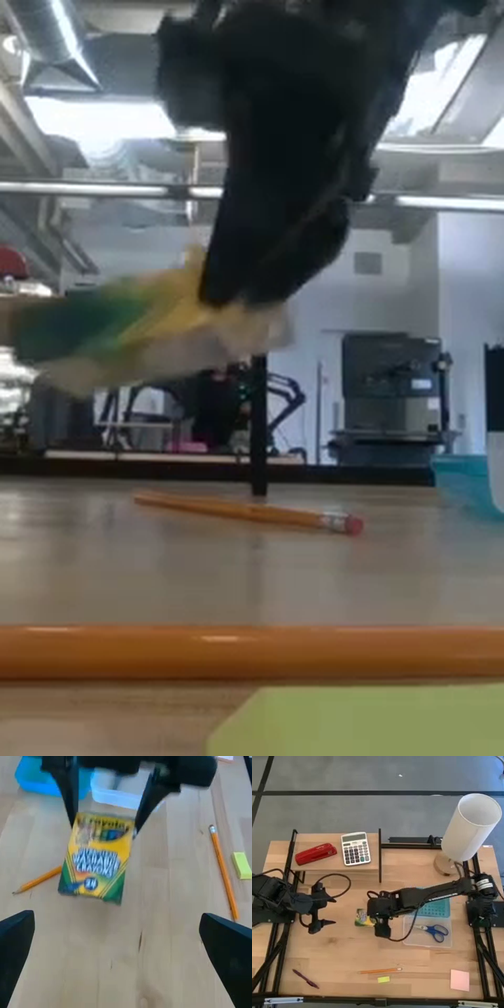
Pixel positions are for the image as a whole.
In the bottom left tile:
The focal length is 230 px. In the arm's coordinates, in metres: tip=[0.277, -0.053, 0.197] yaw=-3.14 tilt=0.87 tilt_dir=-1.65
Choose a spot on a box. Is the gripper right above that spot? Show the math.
Box: at (96, 857)
Going straight down, the gripper lands at: (91, 978)
Error right in the image ≈ -0.002 m
Error up in the image ≈ 0.111 m
Image right, in the arm's axes = (cos(yaw), sin(yaw)) = (cos(-3.14), sin(-3.14)) = (-1.000, -0.002)
Image up, in the arm's axes = (-sin(yaw), cos(yaw)) = (0.002, -1.000)
Move = error right × image right + error up × image up = -0.002 × (-1.000, -0.002) + 0.111 × (0.002, -1.000) = (0.002, -0.111) m
Target = tip + move = (0.277, -0.053) + (0.002, -0.111) = (0.279, -0.164) m
Distance to move = √(0.002² + (-0.111)²) = 0.111 m
Lined up (within 0.02 m)? 0.111 ≥ 0.02, so no
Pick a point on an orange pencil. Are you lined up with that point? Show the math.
Orange pencil: at (38, 880)
Going straight down, the gripper lands at: (91, 978)
Error right in the image ≈ -0.083 m
Error up in the image ≈ 0.135 m
Image right, in the arm's axes = (cos(yaw), sin(yaw)) = (cos(-3.14), sin(-3.14)) = (-1.000, -0.002)
Image up, in the arm's axes = (-sin(yaw), cos(yaw)) = (0.002, -1.000)
Move = error right × image right + error up × image up = -0.083 × (-1.000, -0.002) + 0.135 × (0.002, -1.000) = (0.083, -0.135) m
Target = tip + move = (0.277, -0.053) + (0.083, -0.135) = (0.360, -0.188) m
Distance to move = √(0.083² + (-0.135)²) = 0.158 m
Lined up (within 0.02 m)? 0.158 ≥ 0.02, so no
